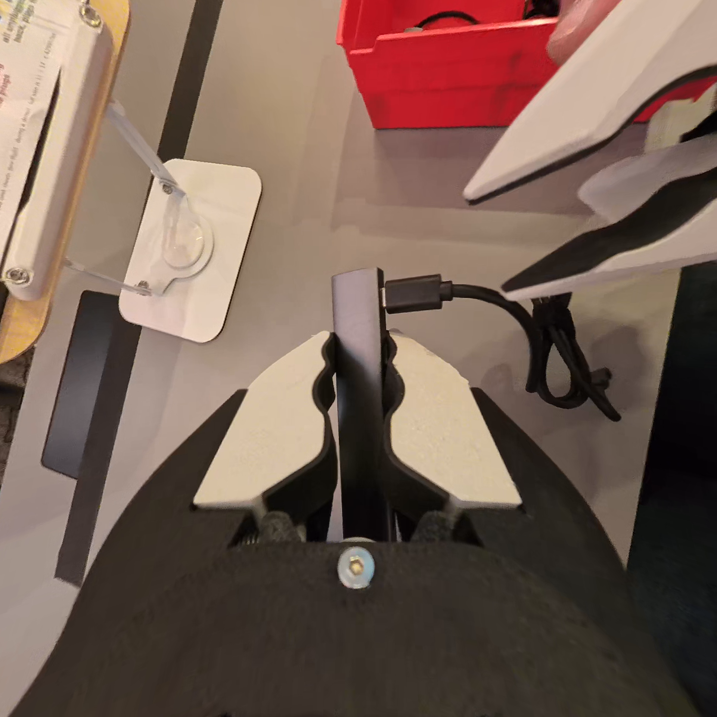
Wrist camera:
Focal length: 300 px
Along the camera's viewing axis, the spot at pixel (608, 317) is 27.9 centimeters out.
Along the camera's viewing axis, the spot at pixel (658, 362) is 26.7 centimeters out.
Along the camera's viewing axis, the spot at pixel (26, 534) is 42.0 centimeters out.
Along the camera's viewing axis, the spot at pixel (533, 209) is 30.1 centimeters out.
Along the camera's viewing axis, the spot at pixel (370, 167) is 34.5 centimeters out.
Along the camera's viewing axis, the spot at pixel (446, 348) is 31.1 centimeters out.
